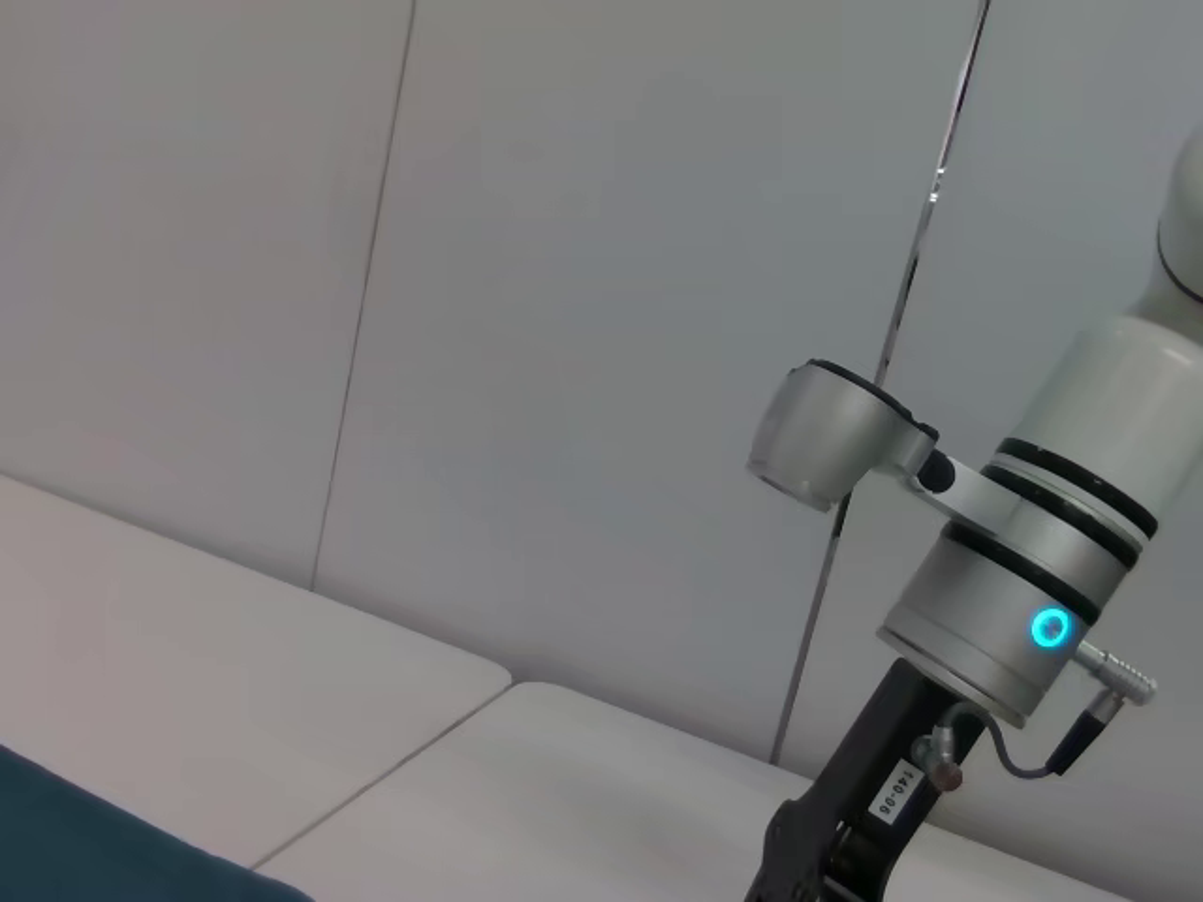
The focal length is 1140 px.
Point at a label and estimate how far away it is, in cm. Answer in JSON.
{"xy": [905, 780], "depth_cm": 44.9}
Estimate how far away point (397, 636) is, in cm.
86.2
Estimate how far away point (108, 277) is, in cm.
94.5
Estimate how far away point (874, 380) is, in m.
0.754
